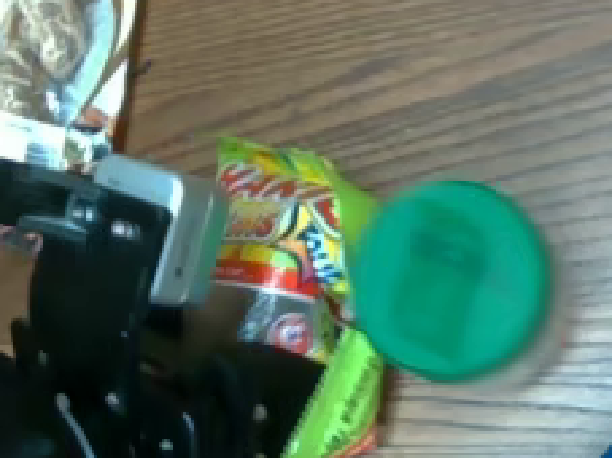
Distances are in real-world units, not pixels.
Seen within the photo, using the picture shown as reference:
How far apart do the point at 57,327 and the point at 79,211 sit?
0.04m

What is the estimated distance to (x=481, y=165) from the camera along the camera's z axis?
1.222ft

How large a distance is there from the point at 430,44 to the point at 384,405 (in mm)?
159

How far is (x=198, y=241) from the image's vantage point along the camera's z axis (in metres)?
0.28

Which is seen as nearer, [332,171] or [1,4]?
[332,171]

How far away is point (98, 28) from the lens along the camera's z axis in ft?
1.47

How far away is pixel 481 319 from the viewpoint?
30.3 cm

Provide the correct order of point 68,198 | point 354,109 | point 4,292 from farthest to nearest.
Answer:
point 4,292 > point 354,109 > point 68,198

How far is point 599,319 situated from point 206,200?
16.5cm

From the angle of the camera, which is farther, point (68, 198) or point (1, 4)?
point (1, 4)

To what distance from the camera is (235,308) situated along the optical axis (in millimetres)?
347

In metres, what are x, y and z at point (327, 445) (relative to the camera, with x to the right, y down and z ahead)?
(0.009, 0.088, 0.346)

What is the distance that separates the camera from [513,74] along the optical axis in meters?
0.38

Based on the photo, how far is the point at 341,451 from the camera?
0.36 m

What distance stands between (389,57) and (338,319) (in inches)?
5.02

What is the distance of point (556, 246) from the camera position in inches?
13.89

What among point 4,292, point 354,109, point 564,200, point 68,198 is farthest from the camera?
point 4,292

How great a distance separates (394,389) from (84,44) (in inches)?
9.14

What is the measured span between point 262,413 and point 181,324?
46mm

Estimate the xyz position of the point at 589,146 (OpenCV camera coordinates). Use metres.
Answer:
(0.115, -0.033, 0.357)

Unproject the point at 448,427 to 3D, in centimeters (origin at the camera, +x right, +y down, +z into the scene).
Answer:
(5.9, 8.2, 35.3)

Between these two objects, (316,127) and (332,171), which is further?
(316,127)

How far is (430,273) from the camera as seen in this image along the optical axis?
1.015 feet
